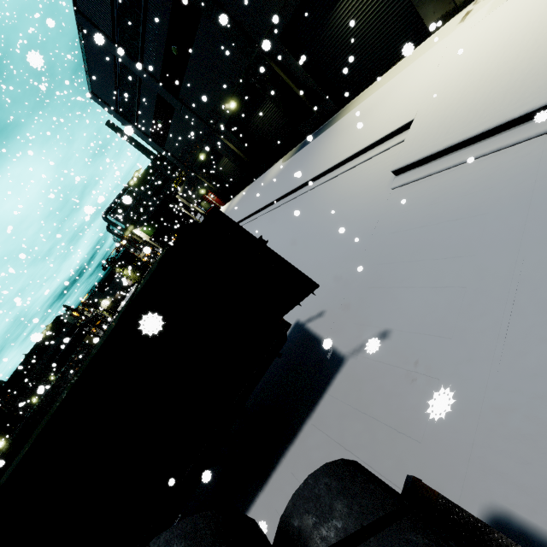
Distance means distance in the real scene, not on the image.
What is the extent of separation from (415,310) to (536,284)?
4.96 feet

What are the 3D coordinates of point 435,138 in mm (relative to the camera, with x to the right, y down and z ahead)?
(3708, -3102, 6262)

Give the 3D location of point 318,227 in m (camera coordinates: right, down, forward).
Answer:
(1.50, -1.53, 9.12)

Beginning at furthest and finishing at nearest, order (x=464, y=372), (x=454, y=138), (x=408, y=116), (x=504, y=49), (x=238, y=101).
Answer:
(x=238, y=101) > (x=408, y=116) > (x=504, y=49) > (x=454, y=138) > (x=464, y=372)

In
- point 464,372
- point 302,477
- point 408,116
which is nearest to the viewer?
point 464,372

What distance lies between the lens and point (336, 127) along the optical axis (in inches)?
516

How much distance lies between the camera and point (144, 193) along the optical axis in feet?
214

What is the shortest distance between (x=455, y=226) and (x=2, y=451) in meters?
14.8

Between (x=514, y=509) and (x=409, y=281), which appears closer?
(x=514, y=509)

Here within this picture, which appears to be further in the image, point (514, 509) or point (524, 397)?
point (524, 397)

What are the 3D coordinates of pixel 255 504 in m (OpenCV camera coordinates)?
(-0.32, 4.09, 4.84)

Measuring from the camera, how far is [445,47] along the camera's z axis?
8.55m

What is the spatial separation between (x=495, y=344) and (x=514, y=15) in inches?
326

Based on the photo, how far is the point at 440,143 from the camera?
5953mm

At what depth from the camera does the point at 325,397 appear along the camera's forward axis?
4.93 m

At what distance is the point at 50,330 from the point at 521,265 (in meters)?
71.9

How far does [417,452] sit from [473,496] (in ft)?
2.09

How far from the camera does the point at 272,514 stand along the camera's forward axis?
14.6ft

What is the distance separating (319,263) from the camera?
7.75 metres

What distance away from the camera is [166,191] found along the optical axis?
67125 mm

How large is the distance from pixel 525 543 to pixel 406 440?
1.26m

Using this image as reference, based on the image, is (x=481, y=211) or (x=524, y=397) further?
(x=481, y=211)

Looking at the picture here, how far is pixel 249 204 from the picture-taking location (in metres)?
19.6
